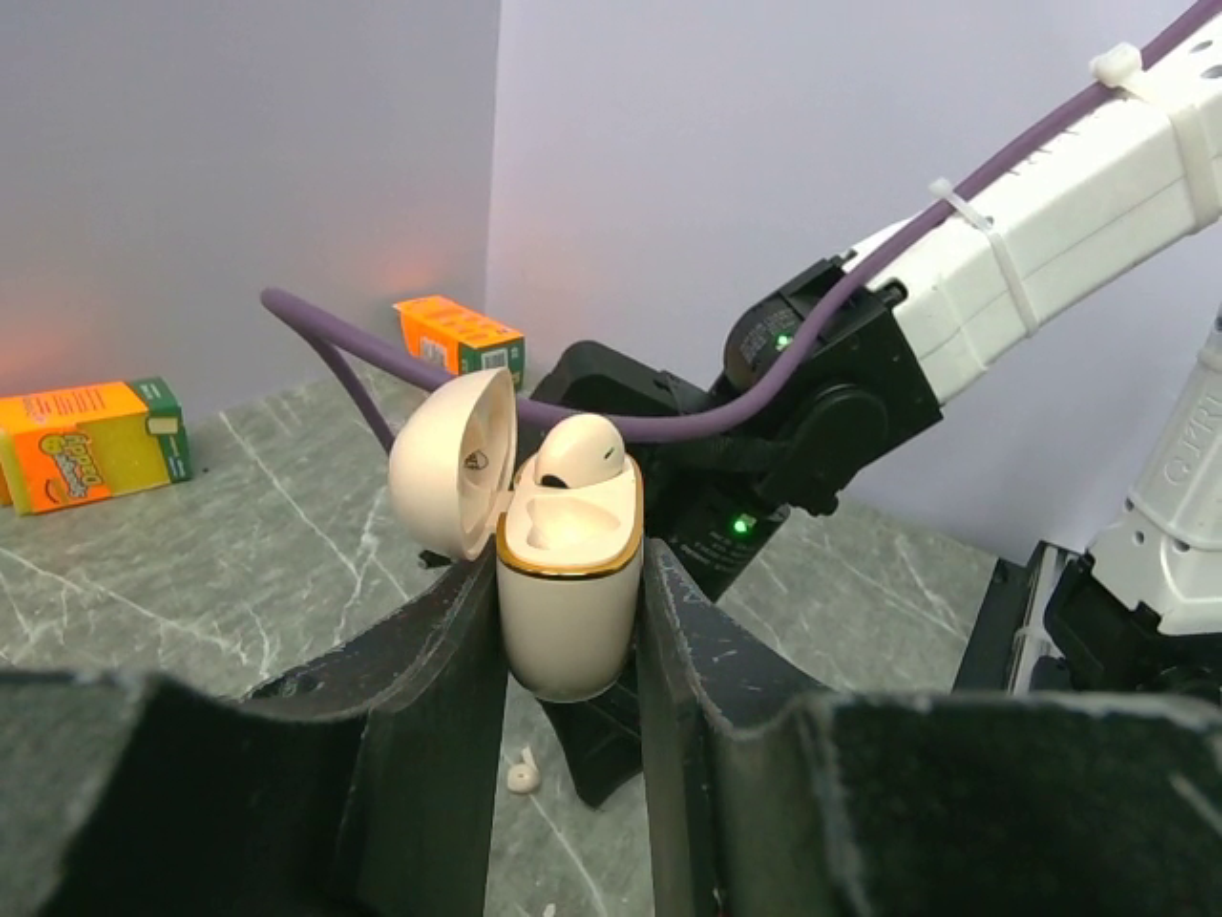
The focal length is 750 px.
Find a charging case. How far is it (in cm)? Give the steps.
Position in the image: (569, 545)
Edge pixels: (441, 386), (629, 644)
Size in the image = √((629 - 441)² + (644 - 386)²) = 319 px
True size ≈ 5.2 cm
Depth = focal length · true size / size in the image = 750 · 5.2 / 319 = 12.2 cm
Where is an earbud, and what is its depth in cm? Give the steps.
Position in the image: (583, 447)
Edge pixels: (539, 450), (623, 450)
Size in the image = 623 - 539 = 84 px
True size ≈ 1.5 cm
Depth = focal length · true size / size in the image = 750 · 1.5 / 84 = 13.4 cm
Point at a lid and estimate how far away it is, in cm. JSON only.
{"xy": [455, 447], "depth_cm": 11.0}
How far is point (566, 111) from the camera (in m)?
0.831
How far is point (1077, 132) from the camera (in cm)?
26.9
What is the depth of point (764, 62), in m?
0.696
